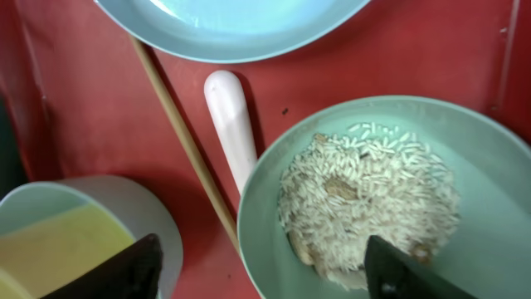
Nudging the chopstick seen at 161,90 sideways with fingers on its right side in the camera's view: away from the gripper or toward the gripper? away from the gripper
Suppose the planner flips the frame vertically. Which side, right or left, holds the pale blue-green bowl seen at 484,261? right
